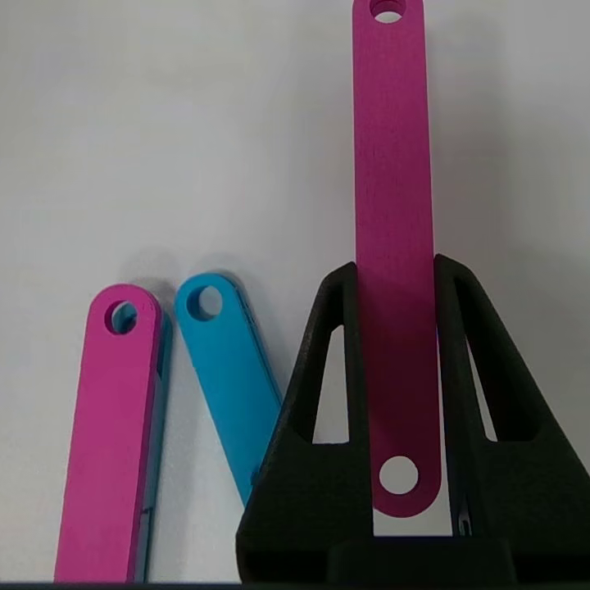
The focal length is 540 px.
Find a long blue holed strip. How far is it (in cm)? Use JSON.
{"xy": [224, 345], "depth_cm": 14.5}
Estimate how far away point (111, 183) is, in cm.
16.3
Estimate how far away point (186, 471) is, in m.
0.148
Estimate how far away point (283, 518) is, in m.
0.075
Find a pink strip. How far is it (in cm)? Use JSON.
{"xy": [392, 120], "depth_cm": 12.7}
